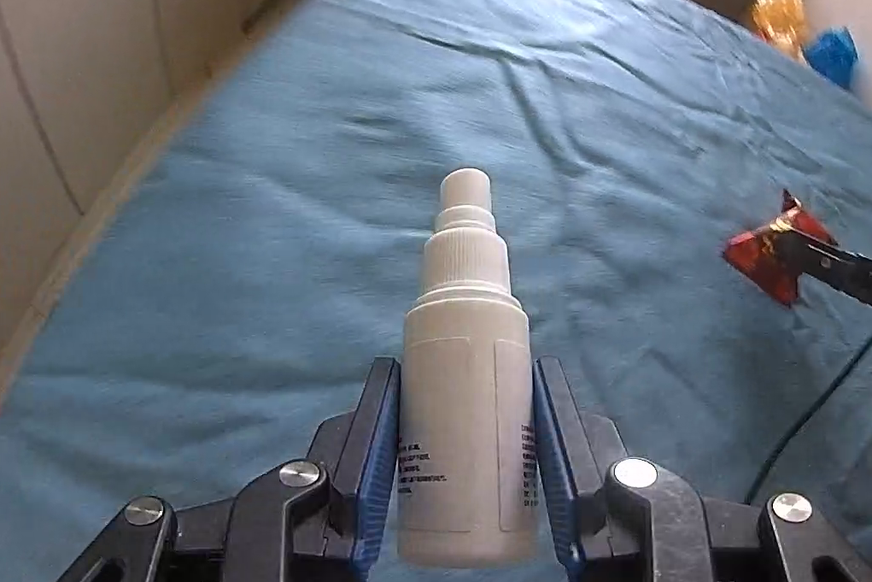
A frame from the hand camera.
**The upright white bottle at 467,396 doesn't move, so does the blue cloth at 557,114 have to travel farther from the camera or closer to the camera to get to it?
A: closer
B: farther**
A: closer

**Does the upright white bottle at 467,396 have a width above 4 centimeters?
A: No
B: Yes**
A: No

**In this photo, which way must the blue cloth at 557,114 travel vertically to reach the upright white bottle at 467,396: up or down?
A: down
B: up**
A: down

